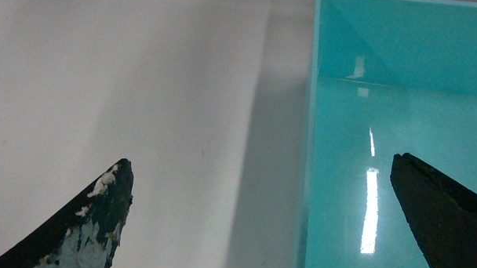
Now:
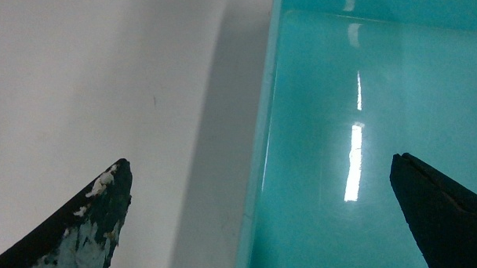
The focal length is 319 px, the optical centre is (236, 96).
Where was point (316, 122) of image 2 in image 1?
[340, 173]
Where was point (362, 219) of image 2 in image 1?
[384, 258]
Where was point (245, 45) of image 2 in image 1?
[276, 105]
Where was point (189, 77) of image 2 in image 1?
[231, 133]
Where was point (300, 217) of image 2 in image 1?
[330, 256]
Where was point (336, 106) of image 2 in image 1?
[356, 159]
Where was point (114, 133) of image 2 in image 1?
[170, 181]
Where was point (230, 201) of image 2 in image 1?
[269, 241]
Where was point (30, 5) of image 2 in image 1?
[97, 71]
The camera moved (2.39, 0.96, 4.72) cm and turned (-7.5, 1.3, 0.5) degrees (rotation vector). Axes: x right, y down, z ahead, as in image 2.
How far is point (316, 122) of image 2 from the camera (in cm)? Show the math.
In image 1: (340, 173)
Lens distortion: small
Without the rotation = (340, 173) rotated by (7.5, -1.3, -0.5) degrees = (330, 129)
Shift in x = 330 - 316 = 14 px
Pixels from centre = 330 - 236 = 94 px
Depth = (focal length * move right - pixels from centre * move ahead) / shift = (319 * 2.39 - 94 * 4.72) / 14 = (762.41 - 443.68) / 14 = 318.73 / 14 = 22.8 cm
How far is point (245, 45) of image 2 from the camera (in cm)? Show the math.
In image 1: (276, 105)
Lens distortion: small
Without the rotation = (276, 105) rotated by (7.5, -1.3, -0.5) degrees = (269, 63)
Shift in x = 269 - 245 = 24 px
Pixels from centre = 269 - 236 = 33 px
Depth = (focal length * move right - pixels from centre * move ahead) / shift = (319 * 2.39 - 33 * 4.72) / 24 = (762.41 - 155.76) / 24 = 606.65 / 24 = 25.3 cm
